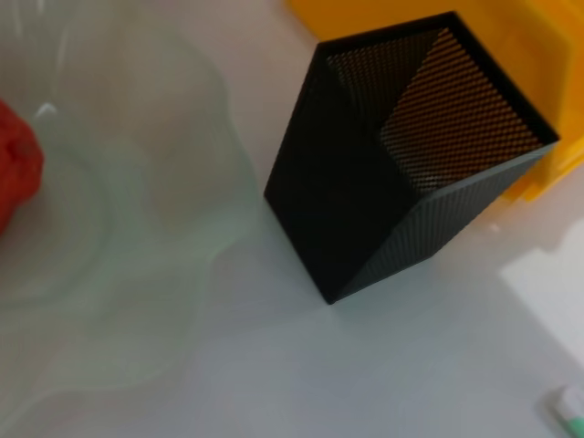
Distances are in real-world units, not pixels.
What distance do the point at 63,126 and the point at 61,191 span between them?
39mm

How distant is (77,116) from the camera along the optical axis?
298mm

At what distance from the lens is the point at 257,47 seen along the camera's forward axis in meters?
0.353

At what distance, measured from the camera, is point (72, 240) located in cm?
26.8

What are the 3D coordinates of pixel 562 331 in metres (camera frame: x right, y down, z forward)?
(0.149, 0.060, 0.303)

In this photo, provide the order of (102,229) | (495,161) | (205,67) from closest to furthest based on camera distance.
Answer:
(495,161) < (102,229) < (205,67)

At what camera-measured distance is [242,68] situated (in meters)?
0.341

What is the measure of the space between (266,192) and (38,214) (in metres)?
0.113

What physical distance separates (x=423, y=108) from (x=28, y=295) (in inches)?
7.90

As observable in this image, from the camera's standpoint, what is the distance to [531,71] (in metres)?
0.246

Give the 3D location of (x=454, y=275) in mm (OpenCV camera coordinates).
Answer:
(93, 29, 305)

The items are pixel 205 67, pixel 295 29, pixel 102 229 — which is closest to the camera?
pixel 102 229

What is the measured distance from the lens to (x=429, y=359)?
0.277 metres

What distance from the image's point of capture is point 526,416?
27.5 cm

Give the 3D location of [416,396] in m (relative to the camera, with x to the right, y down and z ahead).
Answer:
(0.062, 0.084, 0.267)

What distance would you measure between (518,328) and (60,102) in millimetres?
270

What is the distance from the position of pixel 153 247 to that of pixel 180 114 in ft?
0.252

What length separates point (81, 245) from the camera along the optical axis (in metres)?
0.268

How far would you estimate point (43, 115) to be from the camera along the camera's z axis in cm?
29.4

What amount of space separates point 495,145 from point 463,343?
0.107 m

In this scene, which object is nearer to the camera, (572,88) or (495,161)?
(495,161)

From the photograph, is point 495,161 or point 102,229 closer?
point 495,161

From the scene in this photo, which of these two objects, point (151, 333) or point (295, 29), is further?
point (295, 29)
